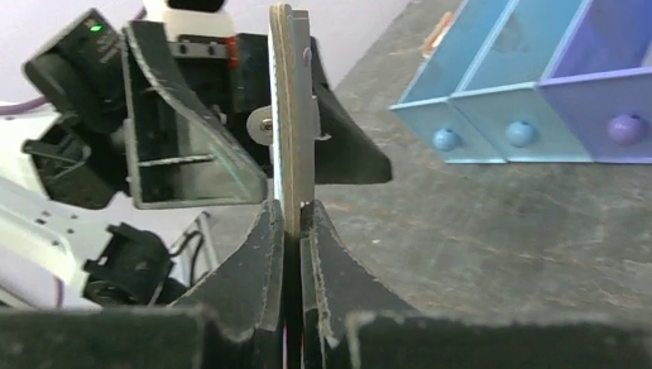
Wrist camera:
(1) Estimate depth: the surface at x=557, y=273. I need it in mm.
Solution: 337 millimetres
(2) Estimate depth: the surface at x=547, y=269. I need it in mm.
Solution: 343 millimetres
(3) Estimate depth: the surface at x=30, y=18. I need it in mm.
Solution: 735 millimetres
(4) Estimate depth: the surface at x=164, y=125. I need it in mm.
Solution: 284 millimetres
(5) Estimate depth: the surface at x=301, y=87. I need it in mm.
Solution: 117 millimetres
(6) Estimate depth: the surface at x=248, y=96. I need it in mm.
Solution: 338 millimetres
